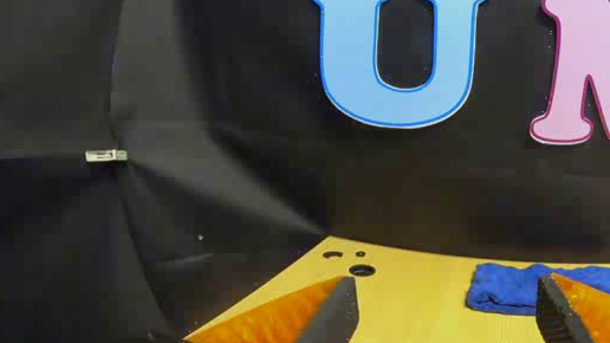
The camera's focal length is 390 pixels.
Query: In the actual world, the spot at pixel <566, 192> is how far from the spot at pixel <371, 180>?
Result: Approx. 400 millimetres.
Query: Which is the far one, the spot at pixel <413, 99> or the spot at pixel <371, 180>?
Result: The spot at pixel <371, 180>.
Query: Between the spot at pixel <435, 273> and the spot at pixel <555, 155>, what's closest to the camera?
Result: The spot at pixel <555, 155>.
Query: Which one is more in the foreground, the spot at pixel <566, 192> or the spot at pixel <212, 270>?
Result: The spot at pixel <566, 192>.
Query: Compute the depth of the spot at pixel <550, 99> in camera coordinates.
Result: Approx. 550 millimetres.
Query: Next, the distance between the spot at pixel <550, 99> and the spot at pixel <555, 155>.
Result: Approx. 122 millimetres.
